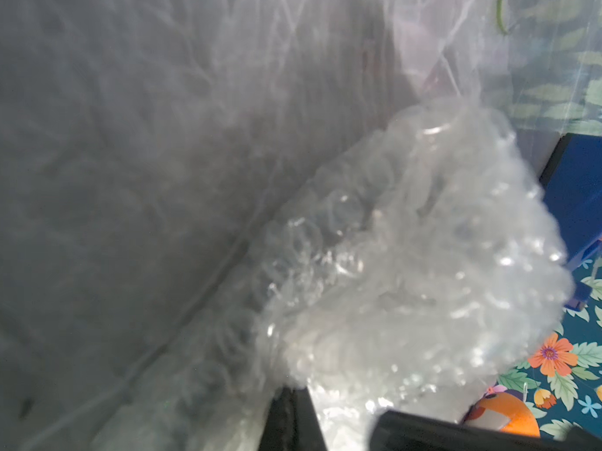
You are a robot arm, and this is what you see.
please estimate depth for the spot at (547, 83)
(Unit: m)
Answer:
about 0.208m
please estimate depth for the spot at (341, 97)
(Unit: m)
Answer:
about 0.080m
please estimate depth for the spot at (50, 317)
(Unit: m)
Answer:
about 0.053m
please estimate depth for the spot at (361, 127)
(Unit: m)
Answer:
about 0.089m
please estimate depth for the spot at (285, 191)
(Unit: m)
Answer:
about 0.078m
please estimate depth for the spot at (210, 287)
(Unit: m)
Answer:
about 0.073m
